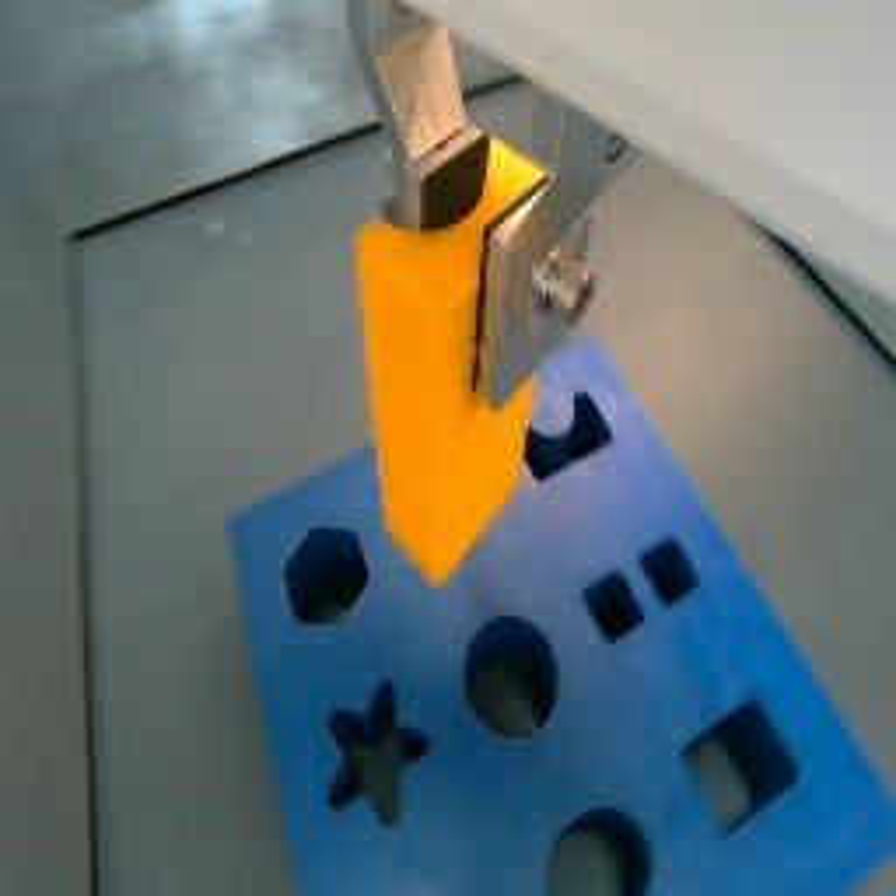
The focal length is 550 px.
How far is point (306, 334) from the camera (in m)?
0.413
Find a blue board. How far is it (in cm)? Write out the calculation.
Location: (666, 715)
Edge pixels: (290, 829), (756, 596)
Apparent size = √((756 - 290)² + (829 - 596)²) = 521 px
Actual size ≈ 22.4 cm
Distance from the camera = focal length · actual size / apparent size = 550 · 22.4 / 521 = 23.6 cm
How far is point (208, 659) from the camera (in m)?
0.306
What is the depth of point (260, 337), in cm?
41.4
